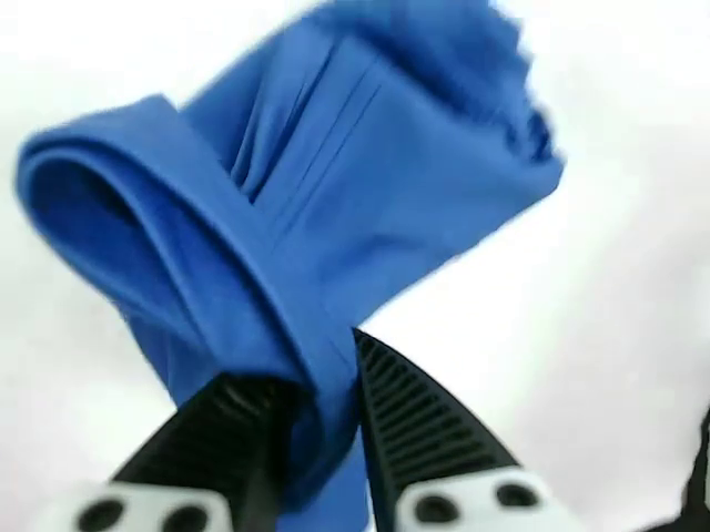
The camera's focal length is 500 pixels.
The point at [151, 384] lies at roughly 24.4 cm from the camera.
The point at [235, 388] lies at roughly 10.2 cm from the camera.
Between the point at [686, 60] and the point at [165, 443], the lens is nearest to the point at [165, 443].
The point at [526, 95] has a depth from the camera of 19.6 cm.
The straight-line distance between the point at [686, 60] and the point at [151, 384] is 27.0 cm.
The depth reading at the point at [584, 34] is 19.3 cm.
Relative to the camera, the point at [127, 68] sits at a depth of 20.2 cm.
